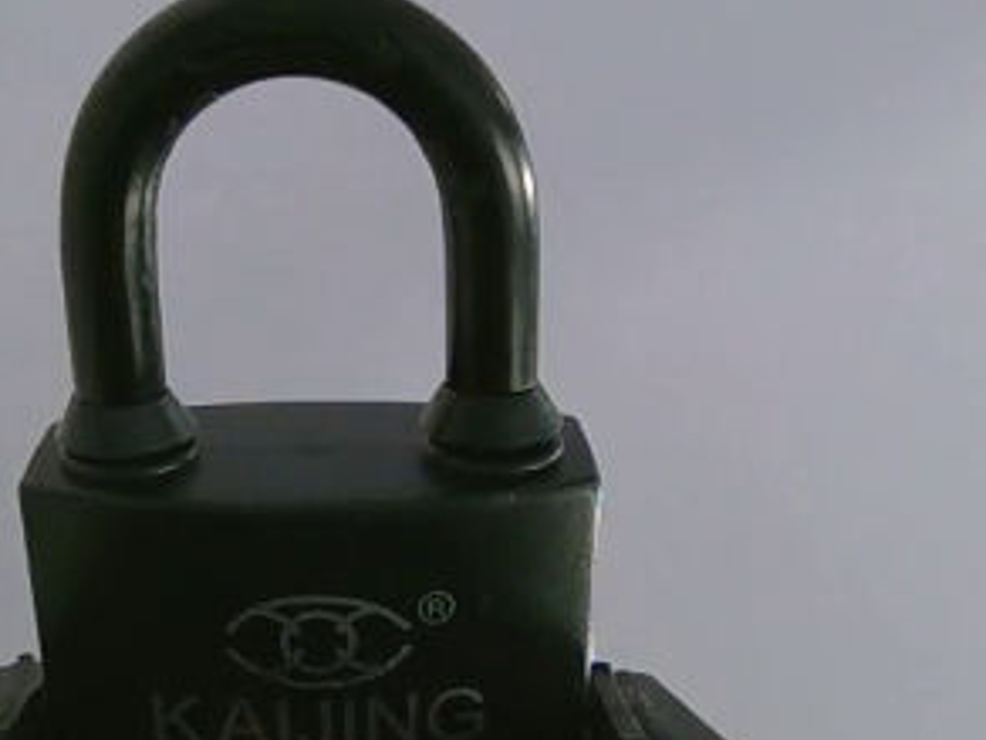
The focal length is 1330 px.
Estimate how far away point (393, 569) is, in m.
0.117
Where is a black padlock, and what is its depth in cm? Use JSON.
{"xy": [312, 606], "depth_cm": 11.8}
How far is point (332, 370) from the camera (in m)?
0.689
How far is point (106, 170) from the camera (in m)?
0.110
